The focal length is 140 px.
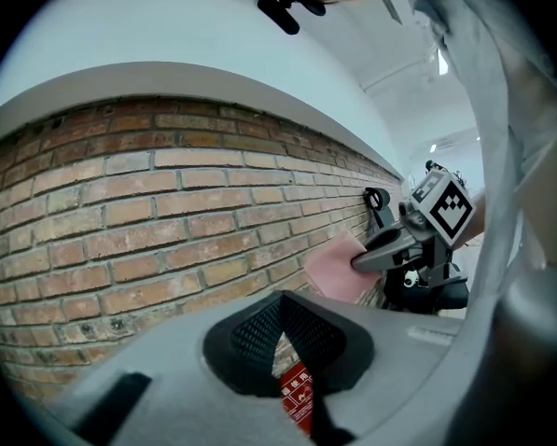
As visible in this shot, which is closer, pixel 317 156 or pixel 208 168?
pixel 208 168

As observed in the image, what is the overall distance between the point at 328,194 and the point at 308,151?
0.706 ft

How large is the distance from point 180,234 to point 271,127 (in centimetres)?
47.1

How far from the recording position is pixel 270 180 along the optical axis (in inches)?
17.15

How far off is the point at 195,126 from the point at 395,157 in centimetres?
284.2

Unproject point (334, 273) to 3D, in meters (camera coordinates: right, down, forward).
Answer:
(0.093, 0.084, 0.216)

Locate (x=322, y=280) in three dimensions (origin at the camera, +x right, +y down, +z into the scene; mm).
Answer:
(73, 96, 220)

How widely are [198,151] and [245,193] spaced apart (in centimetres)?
16.9

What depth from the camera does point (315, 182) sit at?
575 millimetres

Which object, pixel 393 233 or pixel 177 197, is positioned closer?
pixel 393 233

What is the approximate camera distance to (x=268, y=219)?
0.412 meters

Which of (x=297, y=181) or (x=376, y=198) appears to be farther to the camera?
(x=376, y=198)

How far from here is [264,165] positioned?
1.409ft

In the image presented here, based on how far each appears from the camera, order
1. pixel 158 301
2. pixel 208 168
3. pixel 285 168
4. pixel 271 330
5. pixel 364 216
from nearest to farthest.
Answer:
1. pixel 271 330
2. pixel 158 301
3. pixel 208 168
4. pixel 285 168
5. pixel 364 216

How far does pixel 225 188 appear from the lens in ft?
1.146

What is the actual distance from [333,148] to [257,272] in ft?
2.532

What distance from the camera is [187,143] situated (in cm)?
29.5

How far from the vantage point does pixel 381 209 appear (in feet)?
2.472

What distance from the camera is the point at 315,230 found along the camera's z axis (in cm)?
53.3

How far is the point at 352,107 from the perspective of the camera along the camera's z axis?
741 millimetres

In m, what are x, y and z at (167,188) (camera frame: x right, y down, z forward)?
(-0.249, -0.077, 0.263)

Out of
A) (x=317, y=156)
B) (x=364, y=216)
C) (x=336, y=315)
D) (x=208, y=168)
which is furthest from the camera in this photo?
(x=364, y=216)

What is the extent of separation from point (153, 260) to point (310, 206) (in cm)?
50.6
